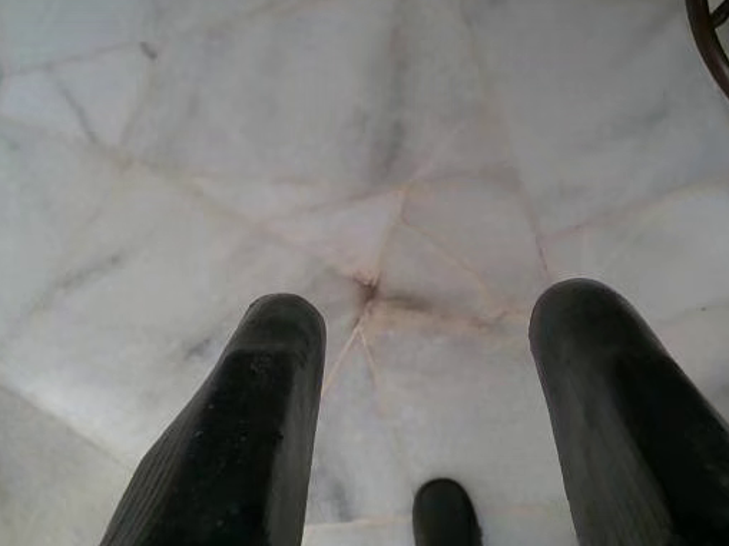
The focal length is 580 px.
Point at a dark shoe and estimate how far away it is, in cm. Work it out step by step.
Pixel: (446, 523)
Edges: (415, 543), (480, 534)
Span in the image = sqrt((480 - 415)^2 + (543 - 534)^2) = 66 px
True span ≈ 7.0 cm
Depth = focal length * true span / span in the image = 580 * 7.0 / 66 = 61.5 cm
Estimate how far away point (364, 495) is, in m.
0.645
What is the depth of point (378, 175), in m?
0.738
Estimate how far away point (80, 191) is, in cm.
74.4
